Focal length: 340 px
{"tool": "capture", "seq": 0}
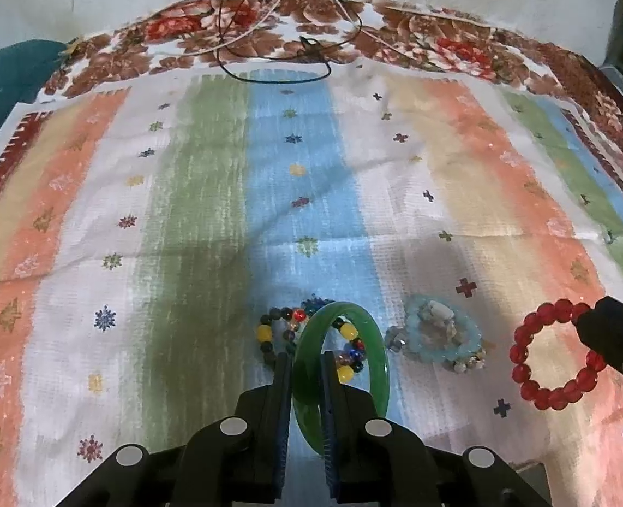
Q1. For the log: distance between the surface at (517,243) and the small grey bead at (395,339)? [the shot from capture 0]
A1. About 19.2 cm apart.

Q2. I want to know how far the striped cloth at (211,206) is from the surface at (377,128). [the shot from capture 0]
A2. Best guess: 24.1 cm.

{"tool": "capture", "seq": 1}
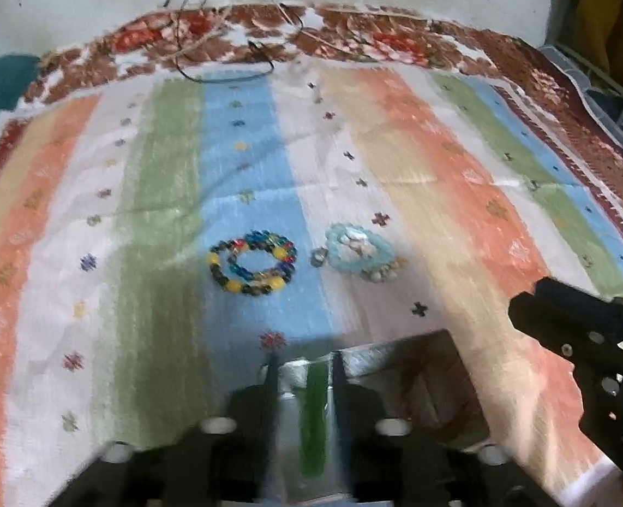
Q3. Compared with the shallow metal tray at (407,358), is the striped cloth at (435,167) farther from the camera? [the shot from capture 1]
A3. Yes.

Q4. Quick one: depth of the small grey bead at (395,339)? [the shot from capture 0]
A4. It's roughly 25.2 cm from the lens.

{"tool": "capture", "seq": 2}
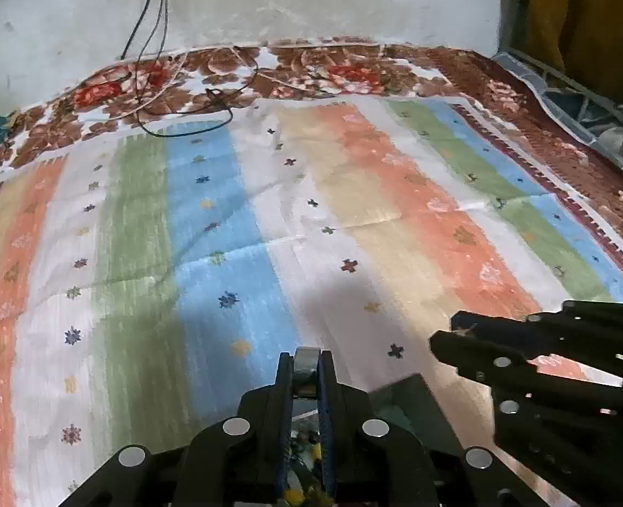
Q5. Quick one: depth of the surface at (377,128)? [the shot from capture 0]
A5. That's 42.1 cm.

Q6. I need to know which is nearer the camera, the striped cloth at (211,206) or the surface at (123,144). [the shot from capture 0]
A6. It looks like the striped cloth at (211,206) is nearer.

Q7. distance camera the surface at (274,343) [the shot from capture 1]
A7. 27.1 cm, roughly.

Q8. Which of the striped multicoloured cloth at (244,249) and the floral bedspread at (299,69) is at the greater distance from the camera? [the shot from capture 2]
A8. The floral bedspread is the farther one.

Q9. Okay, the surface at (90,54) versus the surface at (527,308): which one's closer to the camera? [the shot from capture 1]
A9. The surface at (527,308) is nearer the lens.

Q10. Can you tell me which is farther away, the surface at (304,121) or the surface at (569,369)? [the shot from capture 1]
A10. My answer is the surface at (304,121).

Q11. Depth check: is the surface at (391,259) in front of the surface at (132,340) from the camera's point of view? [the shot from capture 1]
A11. No.

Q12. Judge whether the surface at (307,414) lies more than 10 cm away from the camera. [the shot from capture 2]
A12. Yes.

